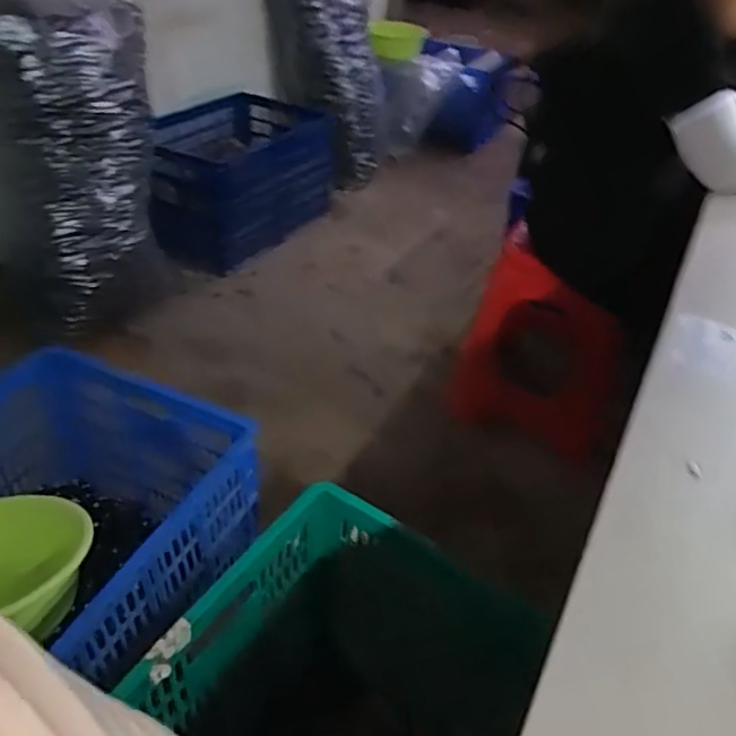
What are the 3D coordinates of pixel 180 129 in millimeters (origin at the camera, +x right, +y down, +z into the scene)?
(-625, -792, 2114)

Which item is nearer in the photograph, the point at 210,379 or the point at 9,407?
the point at 9,407

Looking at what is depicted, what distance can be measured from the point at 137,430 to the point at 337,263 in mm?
1157

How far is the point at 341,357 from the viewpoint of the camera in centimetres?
182.5

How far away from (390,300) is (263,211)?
50.9 cm

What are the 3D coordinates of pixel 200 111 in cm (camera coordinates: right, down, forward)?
(-56.6, -86.6, 214.5)

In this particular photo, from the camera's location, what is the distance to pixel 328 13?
217.7 cm

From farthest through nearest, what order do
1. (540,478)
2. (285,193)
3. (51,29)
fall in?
(285,193), (51,29), (540,478)

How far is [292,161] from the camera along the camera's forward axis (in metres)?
2.086

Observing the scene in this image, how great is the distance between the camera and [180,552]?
3.053 feet

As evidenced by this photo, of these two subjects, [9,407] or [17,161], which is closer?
[9,407]

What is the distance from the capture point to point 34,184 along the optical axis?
152.1 centimetres

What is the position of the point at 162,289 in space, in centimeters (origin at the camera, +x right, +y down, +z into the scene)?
(-60.1, -22.8, 188.1)

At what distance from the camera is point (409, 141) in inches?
108.09

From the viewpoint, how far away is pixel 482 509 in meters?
1.305

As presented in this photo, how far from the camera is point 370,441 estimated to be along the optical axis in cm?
167.4

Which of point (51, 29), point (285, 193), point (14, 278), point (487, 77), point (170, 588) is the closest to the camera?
point (170, 588)

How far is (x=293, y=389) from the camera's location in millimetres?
1796

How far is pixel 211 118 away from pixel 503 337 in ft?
4.337

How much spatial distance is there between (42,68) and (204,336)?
0.756m

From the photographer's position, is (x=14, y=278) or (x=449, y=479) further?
(x=14, y=278)

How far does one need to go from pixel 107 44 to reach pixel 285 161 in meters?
0.681

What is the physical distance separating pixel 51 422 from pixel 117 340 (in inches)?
26.35
